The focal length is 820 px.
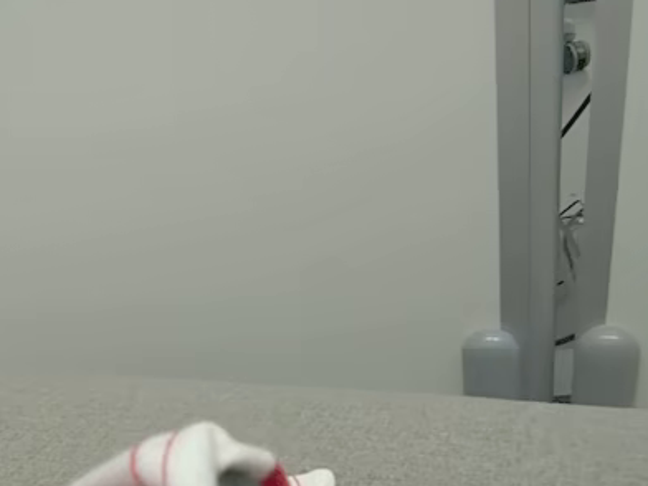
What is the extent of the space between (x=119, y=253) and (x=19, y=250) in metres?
0.100

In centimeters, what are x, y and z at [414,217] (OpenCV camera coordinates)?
(5.7, -1.5, 56.7)

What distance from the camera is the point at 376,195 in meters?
0.569

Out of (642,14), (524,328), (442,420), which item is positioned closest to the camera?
(442,420)

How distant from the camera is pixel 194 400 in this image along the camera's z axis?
318mm

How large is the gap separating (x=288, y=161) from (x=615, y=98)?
19.7cm

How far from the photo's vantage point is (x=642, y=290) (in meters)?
0.550

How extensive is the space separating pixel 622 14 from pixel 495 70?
68mm

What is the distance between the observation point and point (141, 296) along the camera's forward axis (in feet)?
2.163

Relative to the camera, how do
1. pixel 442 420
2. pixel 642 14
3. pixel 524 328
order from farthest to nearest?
pixel 524 328 > pixel 642 14 > pixel 442 420

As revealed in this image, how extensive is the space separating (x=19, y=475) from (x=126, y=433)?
0.044 meters

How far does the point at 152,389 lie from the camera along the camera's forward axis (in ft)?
1.103

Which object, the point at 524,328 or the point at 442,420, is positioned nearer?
the point at 442,420

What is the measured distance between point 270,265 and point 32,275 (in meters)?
0.223

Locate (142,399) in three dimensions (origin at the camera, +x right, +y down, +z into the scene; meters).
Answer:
(-0.076, 0.064, 0.331)

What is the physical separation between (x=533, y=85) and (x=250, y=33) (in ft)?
0.567

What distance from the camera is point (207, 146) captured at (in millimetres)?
588

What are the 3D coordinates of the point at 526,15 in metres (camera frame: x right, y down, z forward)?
(0.107, -0.120, 0.507)

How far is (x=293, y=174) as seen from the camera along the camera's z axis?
0.578m

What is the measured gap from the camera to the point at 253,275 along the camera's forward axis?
2.033 feet

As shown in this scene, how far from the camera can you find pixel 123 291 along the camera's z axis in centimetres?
66.1

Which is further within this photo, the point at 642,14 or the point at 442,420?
the point at 642,14
